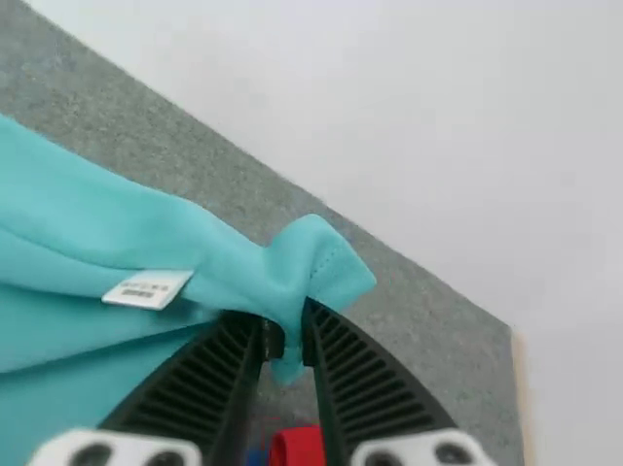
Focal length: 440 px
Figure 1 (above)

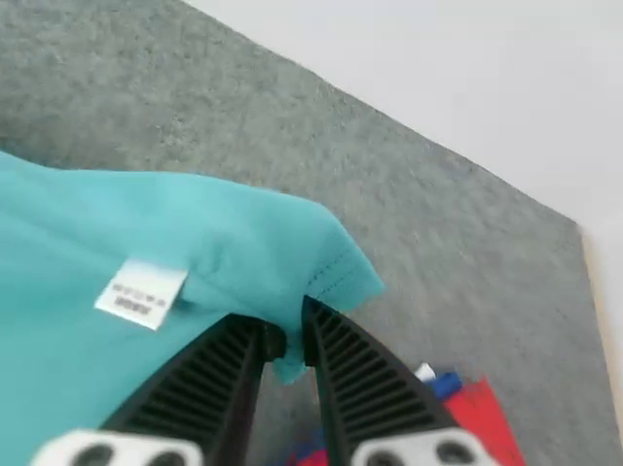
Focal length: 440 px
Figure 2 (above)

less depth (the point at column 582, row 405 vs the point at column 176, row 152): point at column 176, row 152
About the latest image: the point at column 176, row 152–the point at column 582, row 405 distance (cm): 44
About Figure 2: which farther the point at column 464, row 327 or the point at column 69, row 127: point at column 464, row 327
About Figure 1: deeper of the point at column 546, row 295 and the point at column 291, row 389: point at column 546, row 295
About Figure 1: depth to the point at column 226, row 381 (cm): 10
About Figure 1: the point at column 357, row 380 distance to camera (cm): 10
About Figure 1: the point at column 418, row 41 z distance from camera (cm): 45
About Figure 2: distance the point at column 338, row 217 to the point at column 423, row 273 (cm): 10
